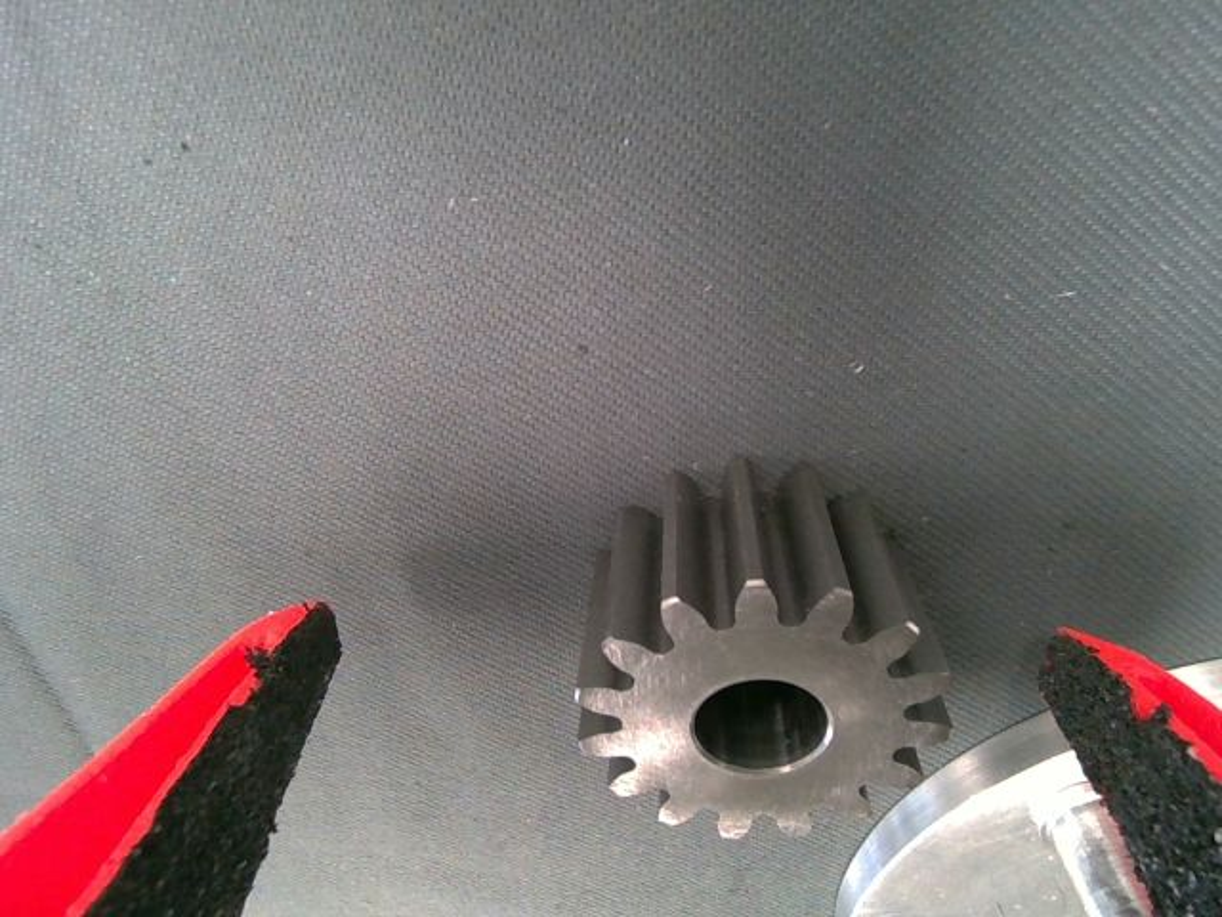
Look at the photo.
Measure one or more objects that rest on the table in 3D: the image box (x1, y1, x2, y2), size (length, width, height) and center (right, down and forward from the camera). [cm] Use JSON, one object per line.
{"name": "metal gear", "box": [577, 458, 949, 839], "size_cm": [3.9, 3.7, 2.5], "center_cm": [1.7, 2.2, 9.1]}

